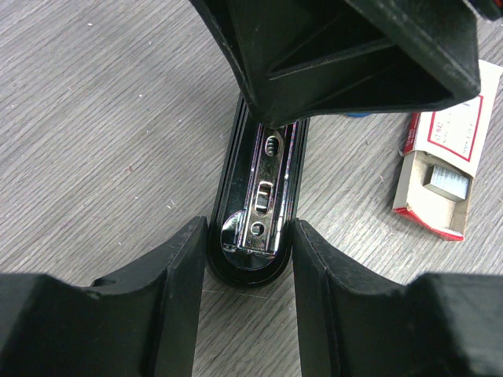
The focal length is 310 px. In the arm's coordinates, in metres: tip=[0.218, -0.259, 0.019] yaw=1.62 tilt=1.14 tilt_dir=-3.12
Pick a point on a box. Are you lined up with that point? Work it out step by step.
Box: pixel (446, 139)
Where the gripper would land if lowered straight down: (247, 224)
Error right in the image ~ 0.102 m
Error up in the image ~ 0.044 m
Image right, in the arm's axes = (cos(yaw), sin(yaw)) = (cos(1.62), sin(1.62)) = (-0.049, 0.999)
Image up, in the arm's axes = (-sin(yaw), cos(yaw)) = (-0.999, -0.049)
Move = error right * image right + error up * image up = 0.102 * (-0.049, 0.999) + 0.044 * (-0.999, -0.049) = (-0.049, 0.100) m
Goal = tip + move = (0.218, -0.259) + (-0.049, 0.100) = (0.169, -0.159) m
Length of the move = sqrt((-0.049)**2 + 0.100**2) = 0.111 m
Lined up (within 0.02 m)? 0.111 >= 0.02, so no
